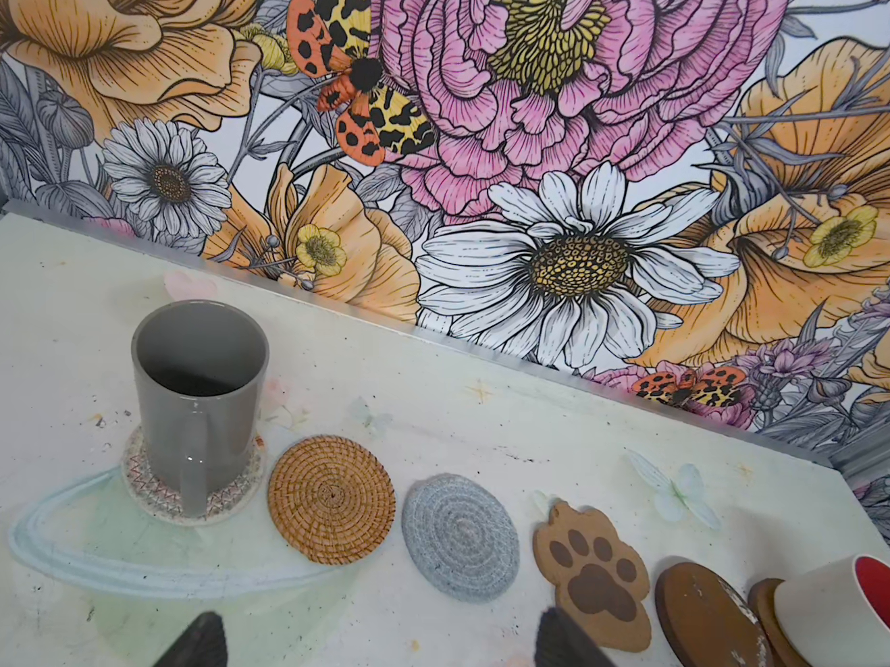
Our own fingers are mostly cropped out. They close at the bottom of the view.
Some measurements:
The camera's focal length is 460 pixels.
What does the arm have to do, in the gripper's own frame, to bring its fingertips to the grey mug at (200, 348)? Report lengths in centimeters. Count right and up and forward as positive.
[-12.7, -3.8, 23.9]
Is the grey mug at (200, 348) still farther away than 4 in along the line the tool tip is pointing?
yes
